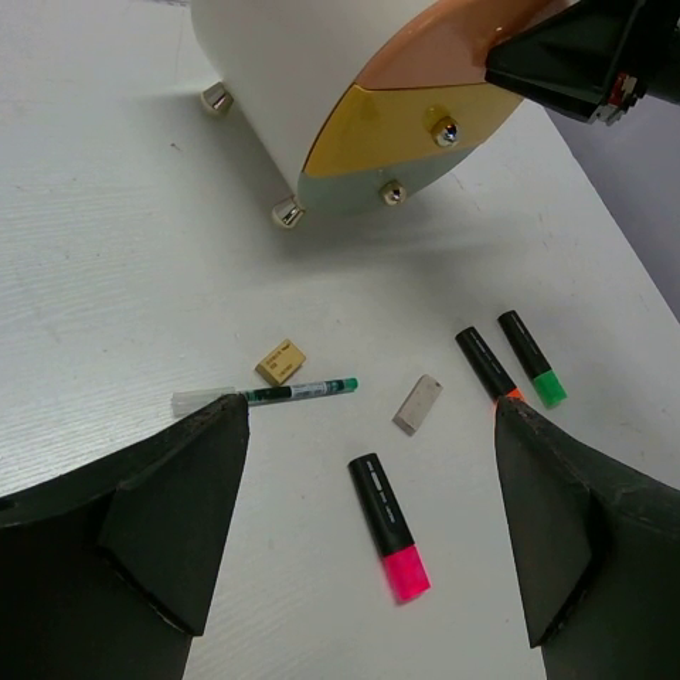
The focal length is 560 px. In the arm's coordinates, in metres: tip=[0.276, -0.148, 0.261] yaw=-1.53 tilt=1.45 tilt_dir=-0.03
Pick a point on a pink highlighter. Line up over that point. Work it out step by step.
Pink highlighter: at (394, 541)
Going straight down, the gripper lands at: (171, 559)
Offset right in the image ≈ 0.147 m
Offset up in the image ≈ 0.024 m
Image right, in the arm's axes = (cos(yaw), sin(yaw)) = (cos(-1.53), sin(-1.53)) = (0.041, -0.999)
Image up, in the arm's axes = (-sin(yaw), cos(yaw)) = (0.999, 0.041)
Move = offset right × image right + offset up × image up = 0.147 × (0.041, -0.999) + 0.024 × (0.999, 0.041) = (0.030, -0.146) m
Goal = tip + move = (0.276, -0.148) + (0.030, -0.146) = (0.306, -0.294) m
Length of the move = √(0.030² + (-0.146)²) = 0.149 m
Lined up to begin with (within 0.02 m)? 0.149 ≥ 0.02, so no
